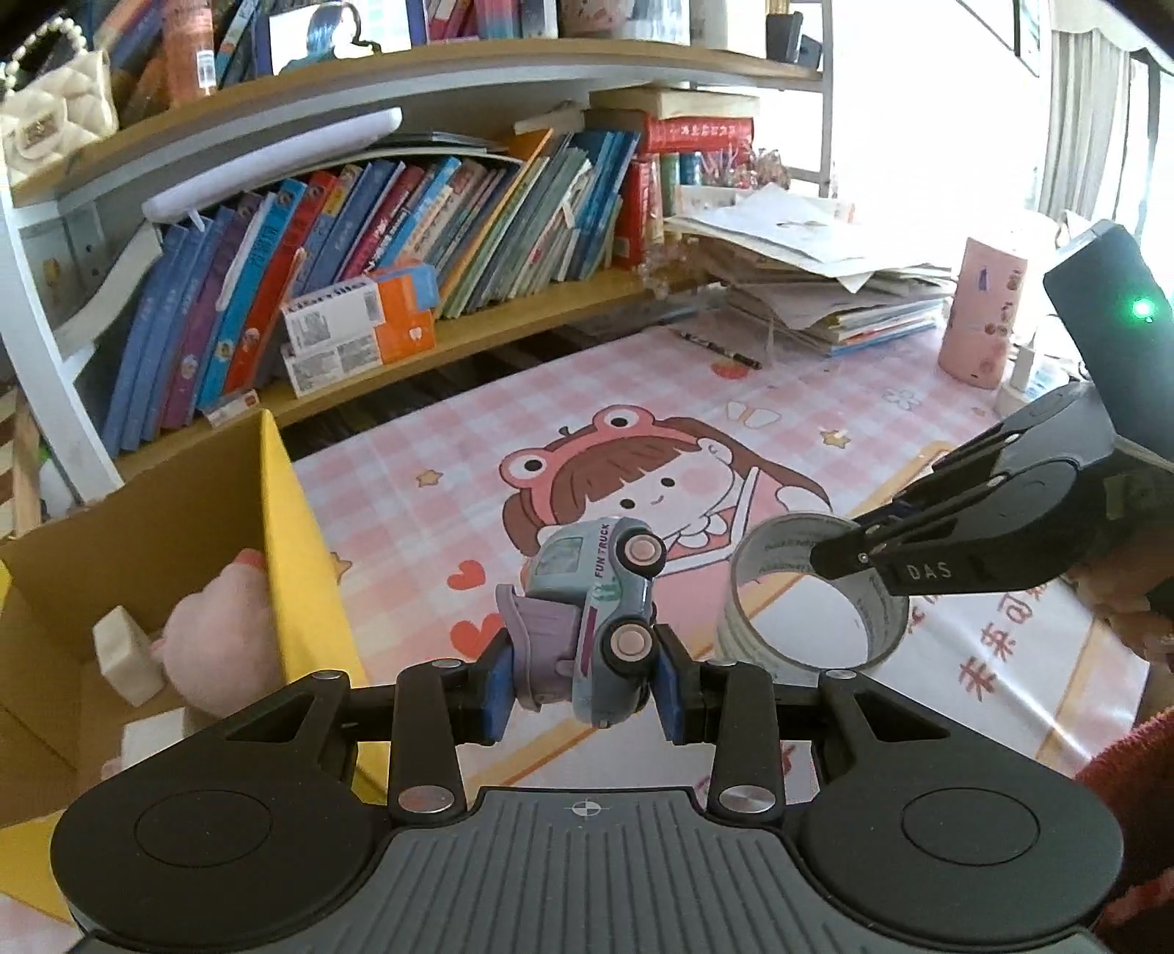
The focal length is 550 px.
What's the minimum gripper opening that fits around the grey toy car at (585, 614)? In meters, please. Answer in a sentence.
The physical width of the grey toy car at (585, 614) comes out to 0.040 m.
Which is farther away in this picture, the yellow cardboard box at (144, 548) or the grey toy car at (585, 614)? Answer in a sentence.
Out of the yellow cardboard box at (144, 548) and the grey toy car at (585, 614), the one further from the camera is the yellow cardboard box.
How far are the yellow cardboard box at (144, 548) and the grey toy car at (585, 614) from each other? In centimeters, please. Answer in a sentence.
A straight line from the yellow cardboard box at (144, 548) to the grey toy car at (585, 614) would be 30.6 cm long.
